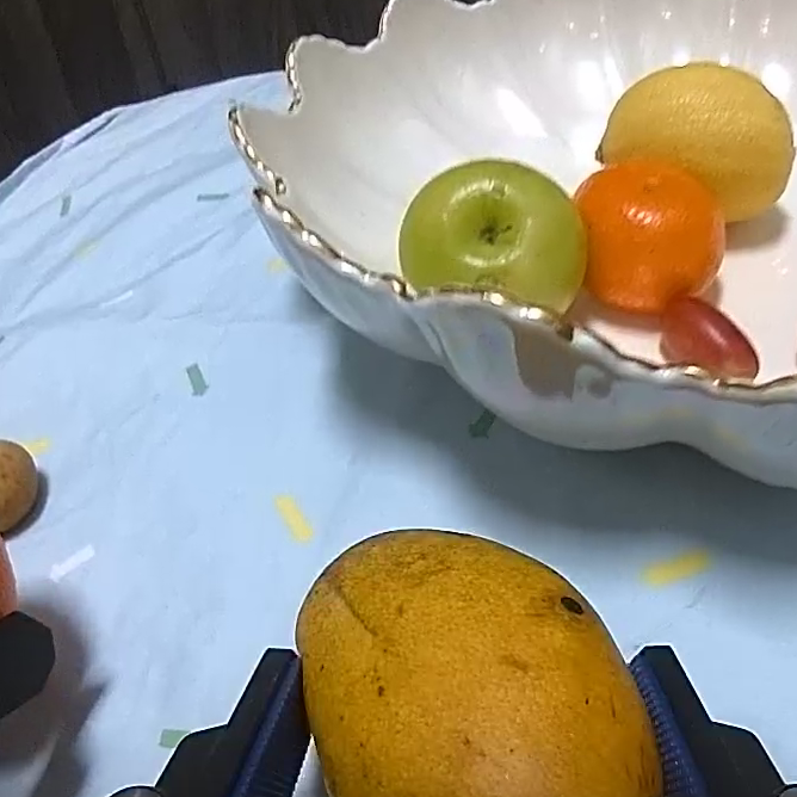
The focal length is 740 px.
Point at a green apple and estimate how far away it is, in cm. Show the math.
Pixel: (493, 232)
Edges: (404, 215), (586, 248)
Size in pixels = √((586 - 404)² + (248 - 215)²) = 185 px
Real size ≈ 4.6 cm
Distance = focal length · real size / size in pixels = 740 · 4.6 / 185 = 18.4 cm
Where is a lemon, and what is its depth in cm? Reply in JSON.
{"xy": [700, 140], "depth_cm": 19.3}
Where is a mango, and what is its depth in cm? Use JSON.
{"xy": [477, 733], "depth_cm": 8.9}
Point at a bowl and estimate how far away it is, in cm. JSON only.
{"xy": [754, 412], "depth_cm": 11.2}
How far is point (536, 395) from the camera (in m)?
0.14
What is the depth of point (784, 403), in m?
0.11
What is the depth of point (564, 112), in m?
0.28
